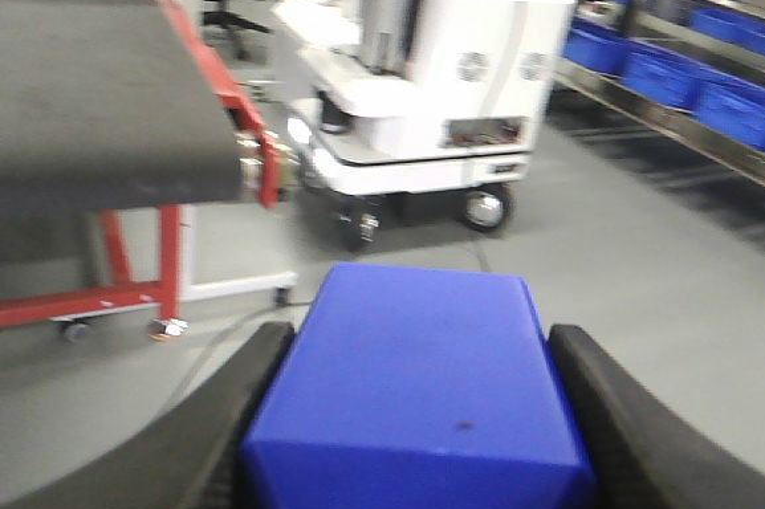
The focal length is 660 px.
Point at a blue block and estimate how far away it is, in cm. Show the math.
Position in the image: (414, 427)
Endpoints: (261, 405), (566, 405)
Size in the image = 566 - 261 = 305 px
Real size ≈ 4.4 cm
Depth = focal length × real size / size in the image = 660 × 4.4 / 305 = 9.5 cm
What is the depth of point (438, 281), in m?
0.142
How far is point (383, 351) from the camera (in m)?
0.106
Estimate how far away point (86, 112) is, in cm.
77.7
